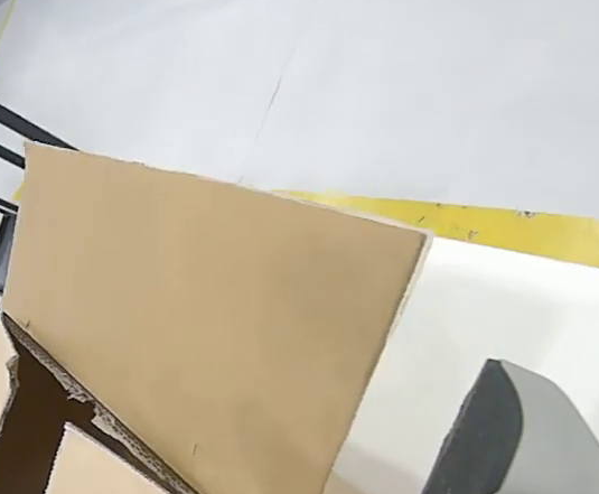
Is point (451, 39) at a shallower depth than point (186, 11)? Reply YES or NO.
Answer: YES.
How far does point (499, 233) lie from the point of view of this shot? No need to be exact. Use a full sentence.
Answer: Along the camera's viewing axis, point (499, 233) is 0.99 metres out.
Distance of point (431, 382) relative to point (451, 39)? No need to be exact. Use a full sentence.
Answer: The direct distance between point (451, 39) and point (431, 382) works out to 1.07 metres.
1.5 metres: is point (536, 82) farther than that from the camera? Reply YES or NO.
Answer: NO.
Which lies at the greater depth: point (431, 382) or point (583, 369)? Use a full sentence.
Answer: Between point (431, 382) and point (583, 369), the greater distance from the camera belongs to point (431, 382).
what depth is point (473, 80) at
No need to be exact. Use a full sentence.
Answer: Looking through the camera, point (473, 80) is about 1.16 metres away.
